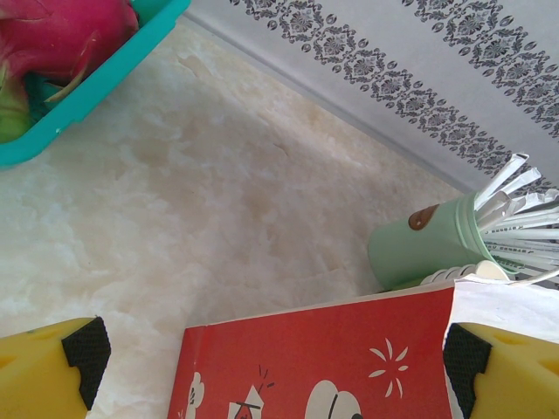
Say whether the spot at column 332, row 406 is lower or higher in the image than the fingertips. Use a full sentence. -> In the image, the spot at column 332, row 406 appears lower than the fingertips.
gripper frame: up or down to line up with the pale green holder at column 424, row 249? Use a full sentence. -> For pointing at the pale green holder at column 424, row 249, the required vertical shift in the gripper frame is down.
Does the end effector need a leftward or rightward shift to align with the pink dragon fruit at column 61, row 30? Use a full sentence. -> The side of the gripper that the pink dragon fruit at column 61, row 30 is on is the left.
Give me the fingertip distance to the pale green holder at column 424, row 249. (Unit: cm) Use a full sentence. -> The Euclidean distance from the gripper fingertips to the pale green holder at column 424, row 249 is 37.5 cm.
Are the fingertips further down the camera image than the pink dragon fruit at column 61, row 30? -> Yes.
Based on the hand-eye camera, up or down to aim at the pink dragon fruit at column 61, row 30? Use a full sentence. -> In my own camera frame, to point at the pink dragon fruit at column 61, row 30 I have to go up.
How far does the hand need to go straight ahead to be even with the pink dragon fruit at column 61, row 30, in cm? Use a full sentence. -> For the fingertips to be even with the pink dragon fruit at column 61, row 30, the arm must advance 22.9 cm.
